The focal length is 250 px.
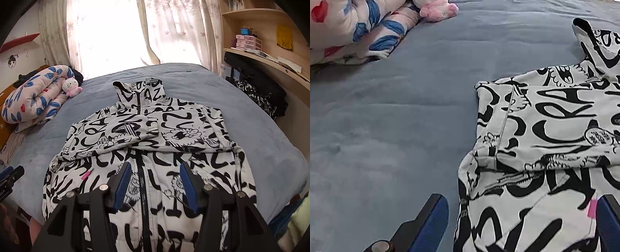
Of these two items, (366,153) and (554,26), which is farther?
(554,26)

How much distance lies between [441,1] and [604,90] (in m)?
0.762

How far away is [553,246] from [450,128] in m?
0.280

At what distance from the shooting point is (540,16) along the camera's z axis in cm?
87.5

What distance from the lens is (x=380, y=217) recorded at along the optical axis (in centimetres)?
31.6

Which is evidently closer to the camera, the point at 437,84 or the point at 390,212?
the point at 390,212

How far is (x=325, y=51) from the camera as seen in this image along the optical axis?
73.3 centimetres

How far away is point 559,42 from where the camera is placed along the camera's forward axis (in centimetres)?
68.7

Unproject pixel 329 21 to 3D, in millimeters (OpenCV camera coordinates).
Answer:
(-390, -282, 567)

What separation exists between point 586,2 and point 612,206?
4.261ft

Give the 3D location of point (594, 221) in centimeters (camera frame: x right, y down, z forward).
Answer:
(15.0, 11.5, 24.9)

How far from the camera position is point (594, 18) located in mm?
834

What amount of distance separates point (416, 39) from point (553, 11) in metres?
0.583

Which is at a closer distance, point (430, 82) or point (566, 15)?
point (430, 82)

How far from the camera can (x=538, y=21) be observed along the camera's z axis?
2.718 feet

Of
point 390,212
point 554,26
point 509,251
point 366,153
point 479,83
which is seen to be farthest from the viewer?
point 554,26

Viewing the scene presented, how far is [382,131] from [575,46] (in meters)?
0.581

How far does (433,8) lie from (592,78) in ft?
2.311

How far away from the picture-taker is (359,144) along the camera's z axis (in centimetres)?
44.9

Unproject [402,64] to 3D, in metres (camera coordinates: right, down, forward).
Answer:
(-0.190, -0.180, 0.707)

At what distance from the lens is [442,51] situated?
729mm

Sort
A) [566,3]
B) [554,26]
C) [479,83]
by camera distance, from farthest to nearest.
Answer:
[566,3], [554,26], [479,83]

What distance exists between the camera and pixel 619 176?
0.291 metres
